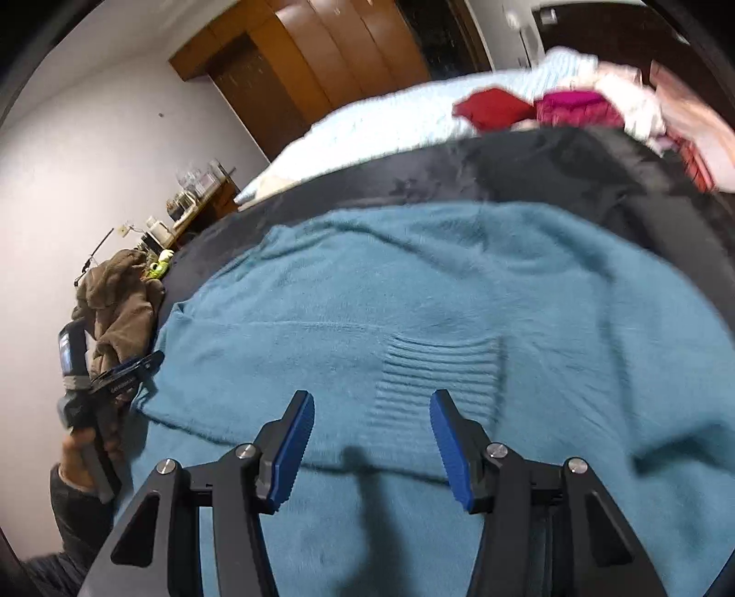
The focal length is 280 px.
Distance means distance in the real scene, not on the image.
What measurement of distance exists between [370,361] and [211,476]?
0.114m

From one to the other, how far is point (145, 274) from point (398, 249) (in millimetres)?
593

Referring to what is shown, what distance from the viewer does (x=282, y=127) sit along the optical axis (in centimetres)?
301.9

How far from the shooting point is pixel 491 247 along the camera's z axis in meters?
0.169

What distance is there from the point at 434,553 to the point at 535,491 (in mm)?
64

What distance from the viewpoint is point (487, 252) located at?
0.557 ft

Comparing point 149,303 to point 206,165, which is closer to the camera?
point 149,303

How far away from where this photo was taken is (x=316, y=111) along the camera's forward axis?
2.550 metres

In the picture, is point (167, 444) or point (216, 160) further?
point (216, 160)

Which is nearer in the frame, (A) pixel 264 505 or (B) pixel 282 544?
(A) pixel 264 505

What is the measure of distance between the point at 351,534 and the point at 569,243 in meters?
0.200

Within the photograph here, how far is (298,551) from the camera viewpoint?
112 millimetres

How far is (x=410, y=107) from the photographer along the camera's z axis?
108.1 cm

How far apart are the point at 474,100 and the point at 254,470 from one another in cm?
116.0

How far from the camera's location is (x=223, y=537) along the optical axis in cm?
4.2

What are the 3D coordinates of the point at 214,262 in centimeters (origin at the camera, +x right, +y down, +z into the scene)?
(-27.7, -10.6, 43.9)

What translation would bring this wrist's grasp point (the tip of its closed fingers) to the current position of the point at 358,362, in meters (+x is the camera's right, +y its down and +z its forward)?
(-0.009, -0.012, 0.042)

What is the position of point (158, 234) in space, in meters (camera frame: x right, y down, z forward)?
(-1.645, -0.682, 1.661)

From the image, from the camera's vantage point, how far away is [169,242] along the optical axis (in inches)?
66.33

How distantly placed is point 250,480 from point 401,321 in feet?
0.424

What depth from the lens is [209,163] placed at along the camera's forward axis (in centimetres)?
246.5

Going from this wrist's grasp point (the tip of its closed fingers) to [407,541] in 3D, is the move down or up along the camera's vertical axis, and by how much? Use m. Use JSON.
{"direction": "down", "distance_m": 0.063}

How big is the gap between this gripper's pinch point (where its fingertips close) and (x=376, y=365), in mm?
37

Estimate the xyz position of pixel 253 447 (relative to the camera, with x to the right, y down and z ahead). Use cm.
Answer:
(-3.6, 3.8, 7.5)

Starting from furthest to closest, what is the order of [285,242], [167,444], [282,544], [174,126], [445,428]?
1. [174,126]
2. [285,242]
3. [167,444]
4. [282,544]
5. [445,428]

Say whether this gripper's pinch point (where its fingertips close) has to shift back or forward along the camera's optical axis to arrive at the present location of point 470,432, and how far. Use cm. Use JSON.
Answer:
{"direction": "back", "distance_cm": 4.4}

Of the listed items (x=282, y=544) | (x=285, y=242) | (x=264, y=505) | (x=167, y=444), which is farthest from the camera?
(x=285, y=242)
